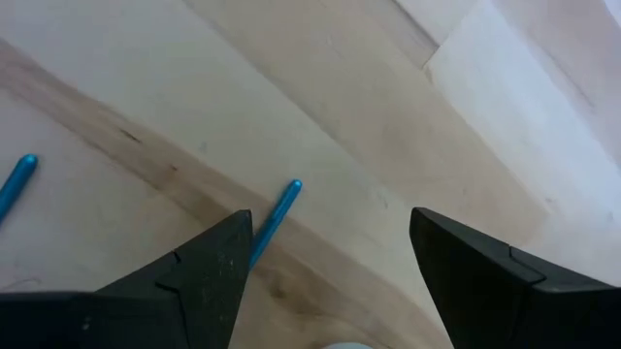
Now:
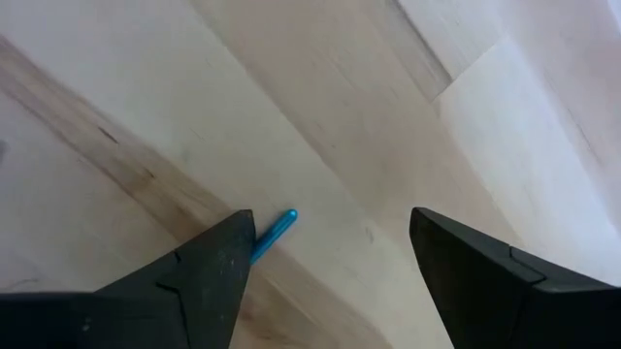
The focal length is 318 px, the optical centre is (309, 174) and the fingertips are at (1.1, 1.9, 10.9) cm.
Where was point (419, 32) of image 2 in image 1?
[402, 7]
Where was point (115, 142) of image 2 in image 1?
[138, 142]
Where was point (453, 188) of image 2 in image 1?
[455, 148]
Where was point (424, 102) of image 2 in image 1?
[415, 70]
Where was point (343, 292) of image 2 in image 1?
[363, 259]
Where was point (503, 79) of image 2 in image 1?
[485, 40]
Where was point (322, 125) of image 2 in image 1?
[324, 103]
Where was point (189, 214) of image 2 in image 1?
[212, 201]
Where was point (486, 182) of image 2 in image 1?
[486, 139]
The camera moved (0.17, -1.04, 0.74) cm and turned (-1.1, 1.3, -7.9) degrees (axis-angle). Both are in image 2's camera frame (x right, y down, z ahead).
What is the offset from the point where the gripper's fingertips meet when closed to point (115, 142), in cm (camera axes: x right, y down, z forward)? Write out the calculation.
Same point in image 1: (138, 142)
Lens distortion: small
Corrected for the turn = (138, 142) rotated by (1.1, -1.3, 7.9) degrees = (135, 111)
Shift in y = 111 - 142 = -31 px
Pixels from centre = 111 - 174 = -63 px
Depth = (focal length × move down - pixels from centre × move ahead) / shift = (318 × (-1.04) - (-63) × 0.74) / (-31) = (-330.72 - (-46.62)) / (-31) = -284.1 / (-31) = 9.2 cm
Right of the camera = (x - centre x) × depth / focal length = (115 - 309) × 9.2 / 318 = -5.6 cm
Down from the camera = (y - centre y) × depth / focal length = (142 - 174) × 9.2 / 318 = -0.9 cm
Offset = (right, down, depth) - fingertips = (-5.6, -0.9, 9.2) - (1.1, 1.9, 10.9) = (-6.7, -2.8, -1.7) cm
Would the fingertips close on that exact spot? no
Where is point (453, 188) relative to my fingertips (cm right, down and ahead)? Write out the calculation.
Same point in image 1: (455, 148)
Lens distortion: small
Corrected for the turn = (455, 148) rotated by (1.1, -1.3, 7.9) degrees = (449, 162)
Shift in y = 162 - 188 = -26 px
Pixels from centre = 162 - 174 = -12 px
Depth = (focal length × move down - pixels from centre × move ahead) / shift = (318 × (-1.04) - (-12) × 0.74) / (-26) = (-330.72 - (-8.88)) / (-26) = -321.84 / (-26) = 12.4 cm
Right of the camera = (x - centre x) × depth / focal length = (453 - 309) × 12.4 / 318 = 5.6 cm
Down from the camera = (y - centre y) × depth / focal length = (188 - 174) × 12.4 / 318 = 0.5 cm
Offset = (right, down, depth) - fingertips = (5.6, 0.5, 12.4) - (1.1, 1.9, 10.9) = (4.5, -1.4, 1.5) cm
Would the fingertips close on that exact spot? no
